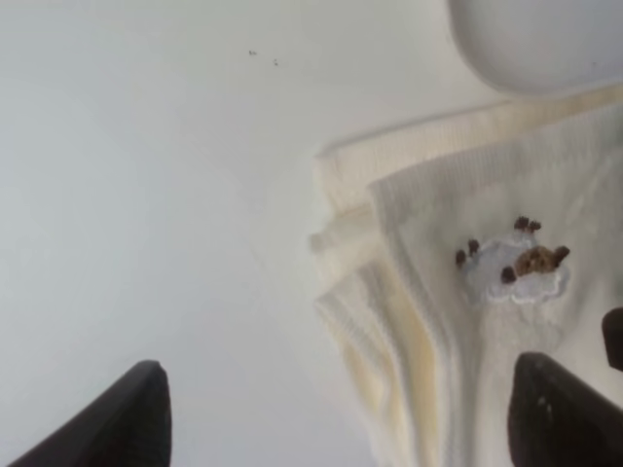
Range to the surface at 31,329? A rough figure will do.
It's about 25 centimetres away.
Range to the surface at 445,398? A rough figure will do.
It's about 24 centimetres away.
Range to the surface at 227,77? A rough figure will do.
It's about 22 centimetres away.
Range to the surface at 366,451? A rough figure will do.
It's about 26 centimetres away.
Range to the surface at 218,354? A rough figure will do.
It's about 25 centimetres away.
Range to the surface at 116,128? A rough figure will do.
It's about 22 centimetres away.
